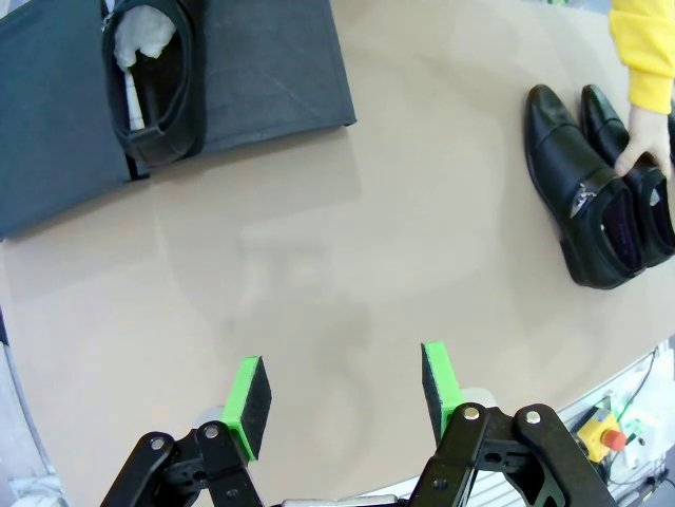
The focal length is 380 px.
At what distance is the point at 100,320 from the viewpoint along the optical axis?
0.360 m

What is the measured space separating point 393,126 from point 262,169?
156 mm

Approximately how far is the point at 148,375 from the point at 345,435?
225mm

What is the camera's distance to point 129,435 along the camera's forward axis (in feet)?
1.171

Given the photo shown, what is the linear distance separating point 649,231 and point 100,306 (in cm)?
66.7

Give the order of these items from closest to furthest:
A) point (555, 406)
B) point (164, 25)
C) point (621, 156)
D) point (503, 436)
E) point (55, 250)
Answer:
point (503, 436) < point (164, 25) < point (55, 250) < point (621, 156) < point (555, 406)

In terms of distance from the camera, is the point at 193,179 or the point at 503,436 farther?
the point at 193,179

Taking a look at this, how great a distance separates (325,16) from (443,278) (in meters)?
0.302

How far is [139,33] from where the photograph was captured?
0.839 ft

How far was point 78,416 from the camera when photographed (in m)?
0.348

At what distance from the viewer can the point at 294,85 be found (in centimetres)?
33.0

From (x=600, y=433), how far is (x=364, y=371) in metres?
0.503

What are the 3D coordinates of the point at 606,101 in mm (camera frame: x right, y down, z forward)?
(384, -228, 427)

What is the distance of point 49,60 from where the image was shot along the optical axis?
0.874 feet

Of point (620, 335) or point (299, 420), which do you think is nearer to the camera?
point (299, 420)

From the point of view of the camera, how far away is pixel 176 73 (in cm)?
27.6

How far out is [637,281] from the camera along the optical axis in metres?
0.464

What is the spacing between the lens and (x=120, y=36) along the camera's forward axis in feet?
0.783

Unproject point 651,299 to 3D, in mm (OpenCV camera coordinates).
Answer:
(495, 63, 469)

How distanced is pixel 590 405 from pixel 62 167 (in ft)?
2.896

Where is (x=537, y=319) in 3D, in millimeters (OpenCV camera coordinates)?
(244, 74, 432)

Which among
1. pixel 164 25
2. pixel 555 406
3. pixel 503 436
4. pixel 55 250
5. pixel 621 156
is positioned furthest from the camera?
pixel 555 406

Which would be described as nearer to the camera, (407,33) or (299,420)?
(299,420)
